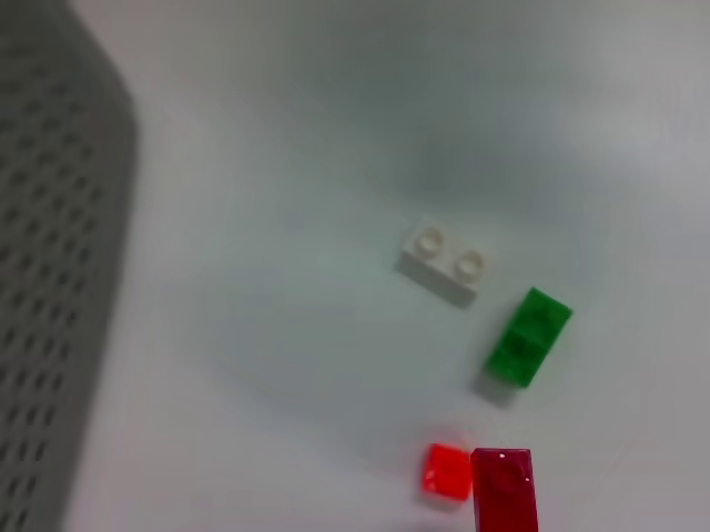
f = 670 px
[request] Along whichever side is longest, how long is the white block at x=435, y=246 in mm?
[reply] 30
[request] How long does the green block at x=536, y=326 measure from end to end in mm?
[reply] 33
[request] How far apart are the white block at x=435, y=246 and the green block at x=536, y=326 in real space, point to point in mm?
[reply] 44
